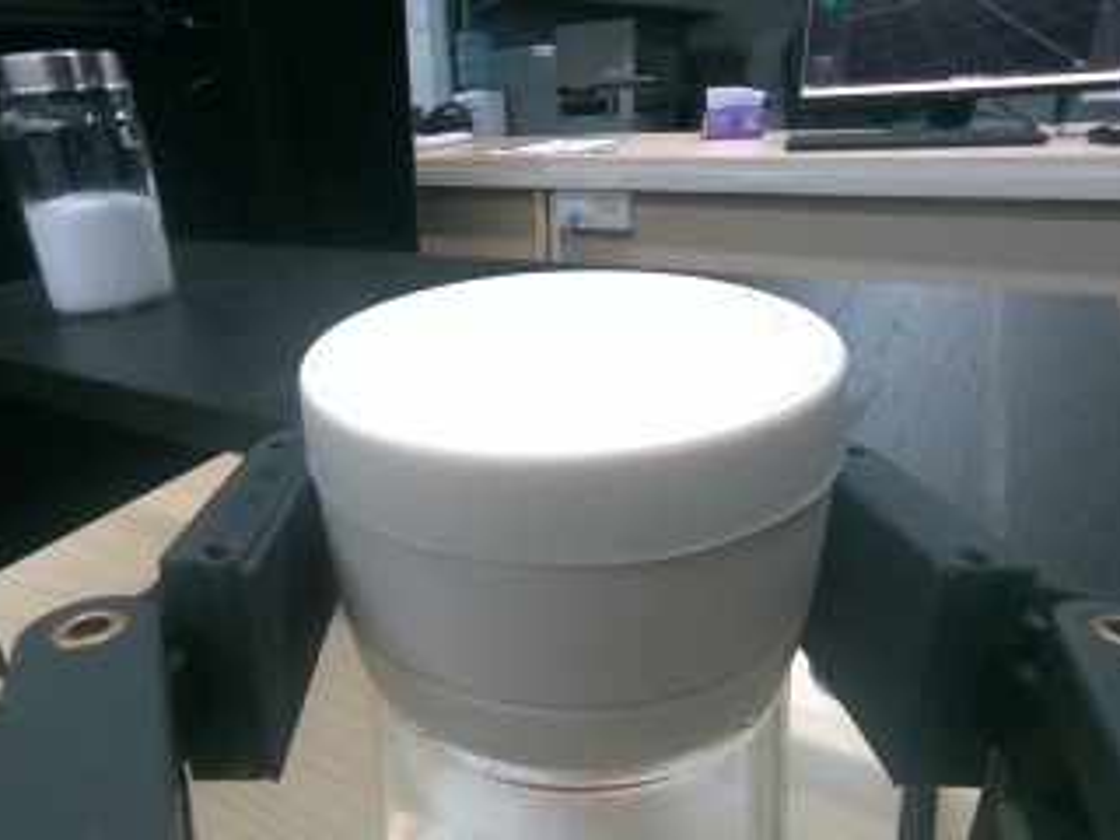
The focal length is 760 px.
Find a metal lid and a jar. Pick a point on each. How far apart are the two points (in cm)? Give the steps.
Metal lid: pixel (57, 71), depth ≈ 28.4 cm
Jar: pixel (68, 127), depth ≈ 29.0 cm
Offset across the image ≈ 1.9 cm
Depth offset = 29.0 − 28.4 = 0.6 cm
Straight-line distance = √(offset across the image² + depth offset²) = √(1.9² + 0.6²) = 2.0 cm
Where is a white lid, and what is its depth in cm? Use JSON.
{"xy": [575, 470], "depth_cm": 6.1}
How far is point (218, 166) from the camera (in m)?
1.373
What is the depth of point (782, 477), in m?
0.067
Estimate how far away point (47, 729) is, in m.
0.055
